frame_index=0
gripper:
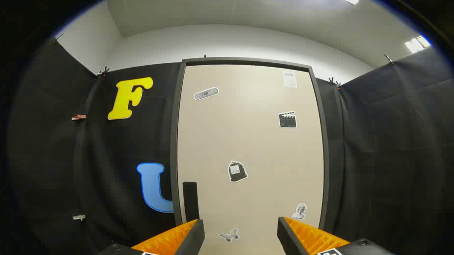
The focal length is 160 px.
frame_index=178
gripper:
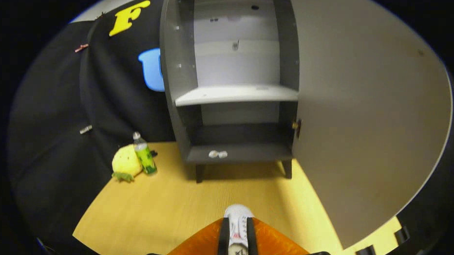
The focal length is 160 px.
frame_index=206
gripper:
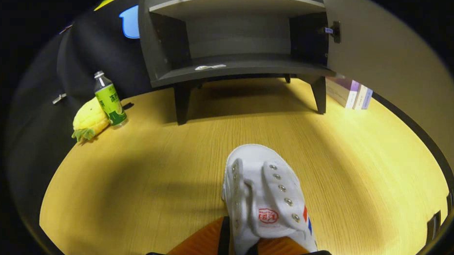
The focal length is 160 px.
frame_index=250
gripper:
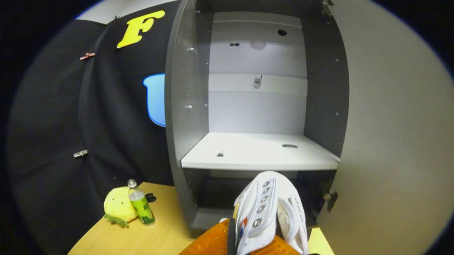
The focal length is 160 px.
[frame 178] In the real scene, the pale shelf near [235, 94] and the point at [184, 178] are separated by 0.37 m, point to point.
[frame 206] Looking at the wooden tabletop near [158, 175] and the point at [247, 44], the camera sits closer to the wooden tabletop near [158, 175].
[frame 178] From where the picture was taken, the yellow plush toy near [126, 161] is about 0.56 m away.
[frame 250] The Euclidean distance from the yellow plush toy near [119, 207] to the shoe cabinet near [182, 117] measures 0.44 m.
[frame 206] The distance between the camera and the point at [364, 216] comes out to 0.12 m.
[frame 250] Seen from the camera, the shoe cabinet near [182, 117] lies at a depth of 0.32 m.
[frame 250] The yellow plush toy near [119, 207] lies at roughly 0.39 m from the camera.
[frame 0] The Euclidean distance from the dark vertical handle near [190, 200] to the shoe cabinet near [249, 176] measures 0.14 m.
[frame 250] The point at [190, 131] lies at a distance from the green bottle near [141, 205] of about 0.33 m.
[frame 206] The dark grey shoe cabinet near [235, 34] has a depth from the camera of 0.42 m.
